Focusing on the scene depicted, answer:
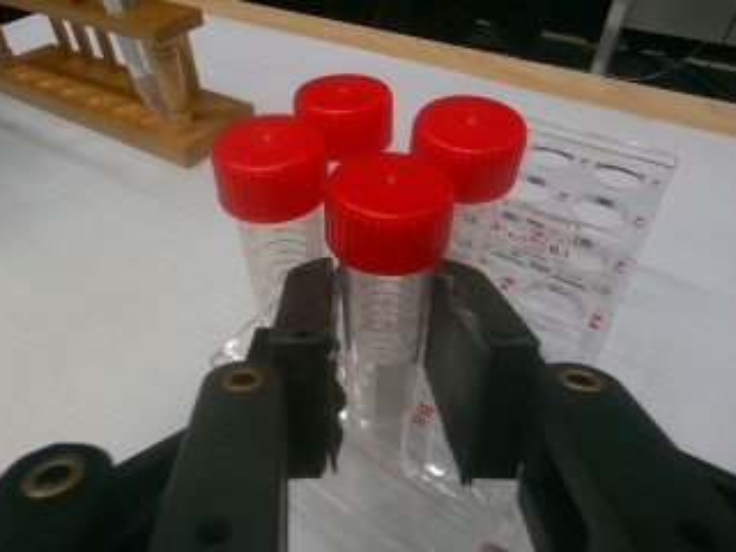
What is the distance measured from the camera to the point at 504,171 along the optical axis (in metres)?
0.090

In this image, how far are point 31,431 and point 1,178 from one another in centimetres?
19.9

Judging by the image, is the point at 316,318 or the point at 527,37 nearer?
the point at 316,318

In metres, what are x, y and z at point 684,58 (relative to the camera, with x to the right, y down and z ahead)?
(1.098, -0.758, 1.810)

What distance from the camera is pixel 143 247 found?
10.08 inches

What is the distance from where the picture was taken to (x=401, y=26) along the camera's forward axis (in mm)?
1554

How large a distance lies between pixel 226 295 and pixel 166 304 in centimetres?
2.8

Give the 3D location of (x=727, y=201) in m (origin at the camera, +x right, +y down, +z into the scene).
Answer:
(0.196, -0.041, 0.285)

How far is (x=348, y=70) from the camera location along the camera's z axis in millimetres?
410

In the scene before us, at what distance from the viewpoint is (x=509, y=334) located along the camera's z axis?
2.82 inches

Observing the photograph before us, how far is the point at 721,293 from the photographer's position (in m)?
0.237

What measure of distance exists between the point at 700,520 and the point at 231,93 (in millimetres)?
397

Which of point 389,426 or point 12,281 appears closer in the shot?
point 389,426

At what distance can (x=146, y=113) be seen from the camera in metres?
0.329

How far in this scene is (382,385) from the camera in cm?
9.1

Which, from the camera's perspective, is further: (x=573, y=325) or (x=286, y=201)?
(x=573, y=325)

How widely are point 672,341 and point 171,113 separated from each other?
293 mm

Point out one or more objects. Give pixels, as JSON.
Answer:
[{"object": "clear rack", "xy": [592, 231]}]
